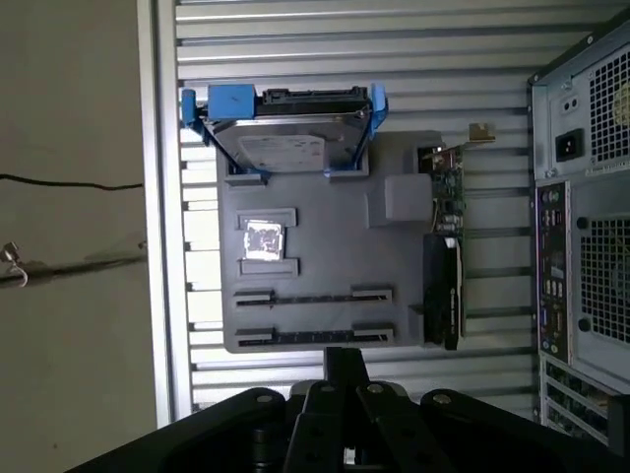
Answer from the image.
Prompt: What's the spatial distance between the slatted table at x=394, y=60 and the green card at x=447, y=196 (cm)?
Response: 15.5 centimeters

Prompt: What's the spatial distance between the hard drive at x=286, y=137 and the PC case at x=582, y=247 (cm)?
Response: 24.8 centimeters

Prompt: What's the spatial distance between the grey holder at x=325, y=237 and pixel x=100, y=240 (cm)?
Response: 102.3 centimeters

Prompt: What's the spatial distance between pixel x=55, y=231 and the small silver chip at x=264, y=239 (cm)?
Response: 108.8 centimeters

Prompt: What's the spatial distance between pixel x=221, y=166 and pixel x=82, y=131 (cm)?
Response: 101.8 centimeters

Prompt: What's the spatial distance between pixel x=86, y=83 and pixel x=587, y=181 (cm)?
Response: 129.2 centimeters

